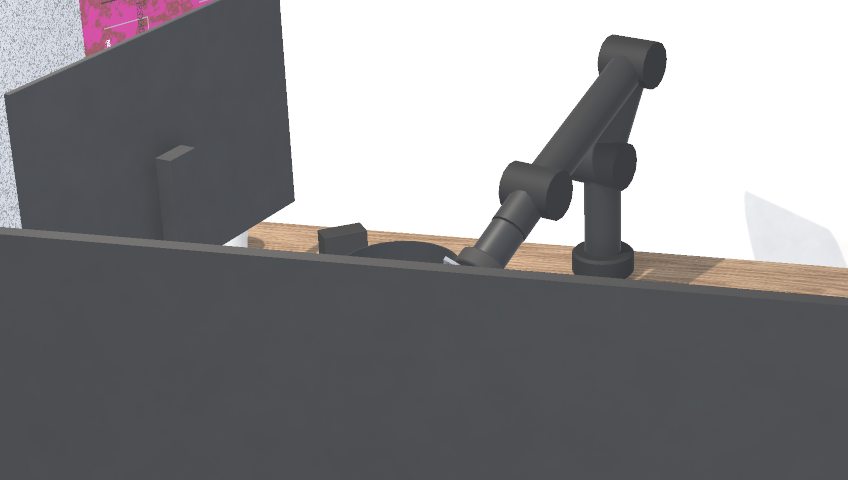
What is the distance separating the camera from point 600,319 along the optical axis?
6.907ft

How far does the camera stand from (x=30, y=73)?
4.19 m

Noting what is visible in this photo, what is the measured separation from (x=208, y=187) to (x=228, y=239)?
0.322ft

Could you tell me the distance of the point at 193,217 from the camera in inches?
105.51

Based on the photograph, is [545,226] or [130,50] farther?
[545,226]

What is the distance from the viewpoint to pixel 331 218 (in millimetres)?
3355

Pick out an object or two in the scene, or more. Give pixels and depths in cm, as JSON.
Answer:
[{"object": "monitor", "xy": [161, 131], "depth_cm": 263.0}]

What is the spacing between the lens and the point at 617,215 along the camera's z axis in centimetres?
285.2

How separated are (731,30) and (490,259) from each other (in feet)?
2.22

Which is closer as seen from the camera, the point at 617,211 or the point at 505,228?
the point at 505,228

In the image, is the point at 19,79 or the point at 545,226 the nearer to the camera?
the point at 545,226

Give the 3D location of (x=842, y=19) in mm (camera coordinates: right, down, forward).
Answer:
(628, -331, 2964)

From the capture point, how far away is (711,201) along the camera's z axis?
3141 millimetres

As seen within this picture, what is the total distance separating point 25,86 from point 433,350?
0.62m

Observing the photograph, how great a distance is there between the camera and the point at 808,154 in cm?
306.3

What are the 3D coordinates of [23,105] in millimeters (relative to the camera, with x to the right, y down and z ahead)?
(-484, -163, 2387)

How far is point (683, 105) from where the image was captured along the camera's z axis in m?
3.09

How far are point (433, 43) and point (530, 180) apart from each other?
603mm
